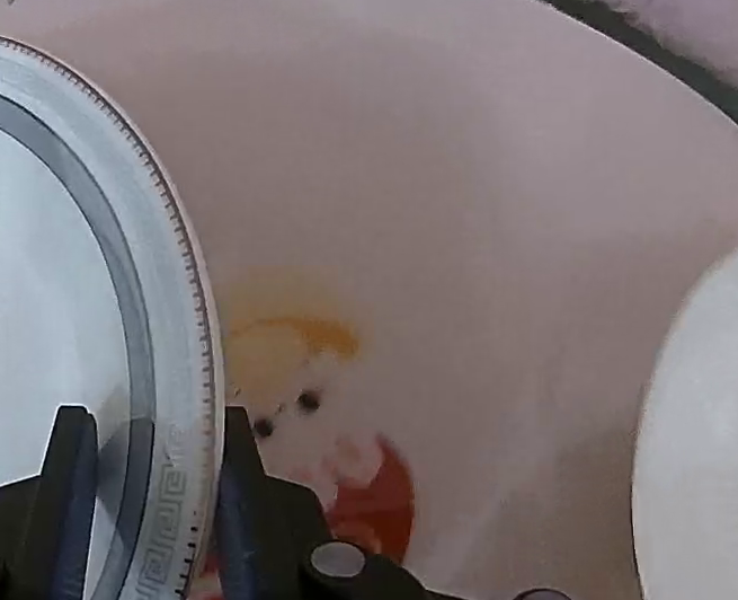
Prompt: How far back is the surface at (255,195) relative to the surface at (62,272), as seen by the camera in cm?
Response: 9.2 centimetres

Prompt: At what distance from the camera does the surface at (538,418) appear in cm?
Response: 20.2 centimetres

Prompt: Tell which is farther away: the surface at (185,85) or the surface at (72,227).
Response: the surface at (185,85)

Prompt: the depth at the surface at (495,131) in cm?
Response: 23.7 centimetres

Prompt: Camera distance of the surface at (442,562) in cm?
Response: 18.7 centimetres

